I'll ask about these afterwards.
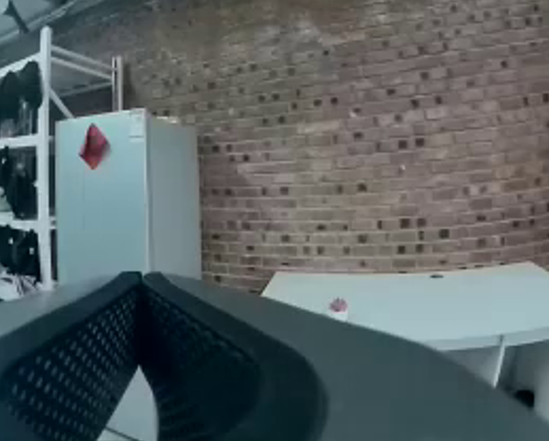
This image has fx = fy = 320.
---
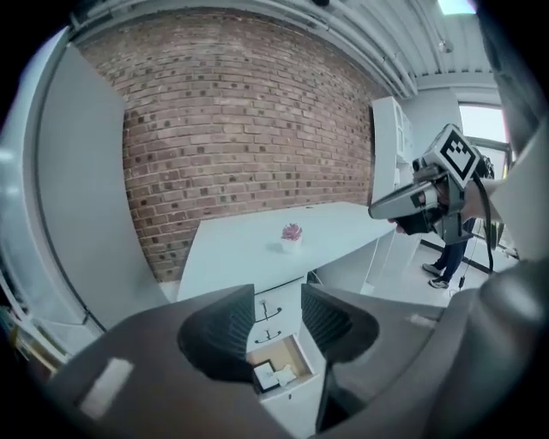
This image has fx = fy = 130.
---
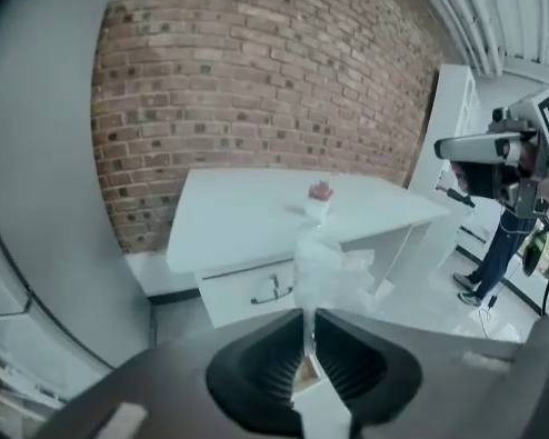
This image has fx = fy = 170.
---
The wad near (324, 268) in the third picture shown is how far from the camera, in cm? 12 cm
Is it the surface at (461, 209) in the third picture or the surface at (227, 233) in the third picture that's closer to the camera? the surface at (227, 233) in the third picture
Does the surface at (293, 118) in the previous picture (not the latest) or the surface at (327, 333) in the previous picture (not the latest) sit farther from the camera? the surface at (293, 118) in the previous picture (not the latest)
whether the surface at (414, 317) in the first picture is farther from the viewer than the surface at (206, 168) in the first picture no
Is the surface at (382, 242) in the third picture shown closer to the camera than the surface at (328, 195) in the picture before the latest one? yes
